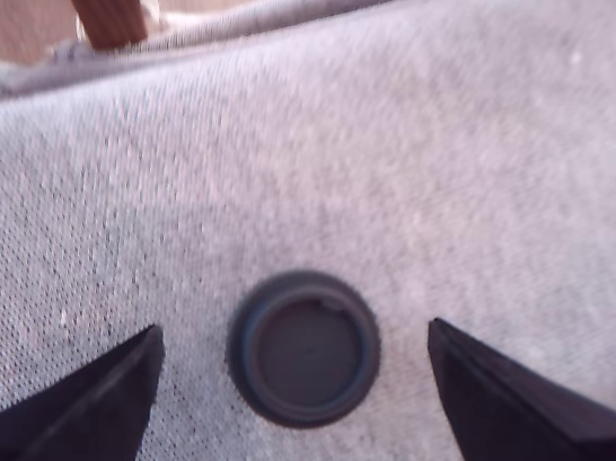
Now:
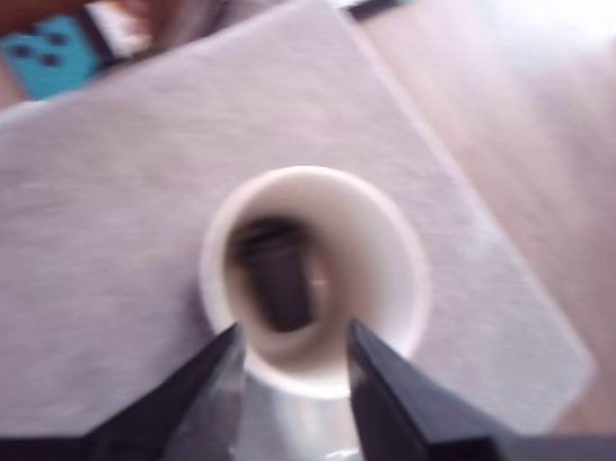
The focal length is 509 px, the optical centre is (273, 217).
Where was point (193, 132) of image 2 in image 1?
out of view
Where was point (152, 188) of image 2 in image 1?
out of view
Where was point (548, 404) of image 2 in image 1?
out of view
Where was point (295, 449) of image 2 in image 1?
out of view
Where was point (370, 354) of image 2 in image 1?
on the gripper
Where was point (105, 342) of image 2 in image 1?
[600, 285]
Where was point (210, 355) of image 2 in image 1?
on the gripper
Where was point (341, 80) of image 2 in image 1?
out of view
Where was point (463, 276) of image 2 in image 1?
out of view
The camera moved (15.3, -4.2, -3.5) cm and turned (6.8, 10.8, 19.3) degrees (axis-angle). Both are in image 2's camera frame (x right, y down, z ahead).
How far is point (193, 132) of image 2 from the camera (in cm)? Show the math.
Same point in image 1: out of view, so can't triangulate
Depth ≈ 25.4 cm
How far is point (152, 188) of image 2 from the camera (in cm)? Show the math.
Same point in image 1: out of view, so can't triangulate
Depth ≈ 24.2 cm
